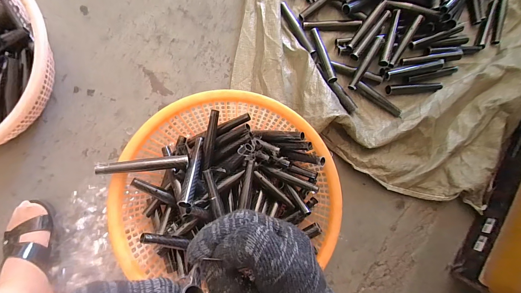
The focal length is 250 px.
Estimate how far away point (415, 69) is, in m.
0.607
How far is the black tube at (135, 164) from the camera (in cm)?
43.9
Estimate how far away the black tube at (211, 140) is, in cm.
51.0
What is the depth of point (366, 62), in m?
0.598
